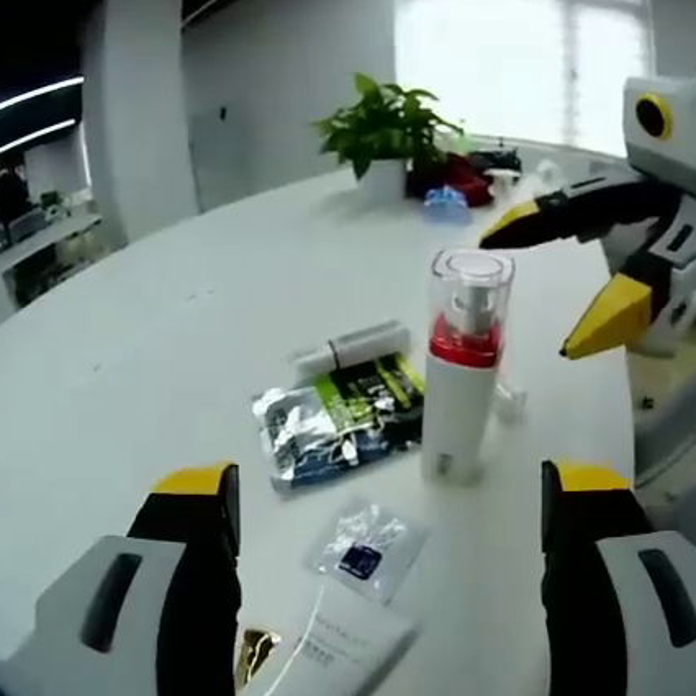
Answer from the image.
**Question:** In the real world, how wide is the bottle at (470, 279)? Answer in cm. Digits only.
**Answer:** 3.6

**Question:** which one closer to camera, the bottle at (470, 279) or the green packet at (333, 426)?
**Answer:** bottle

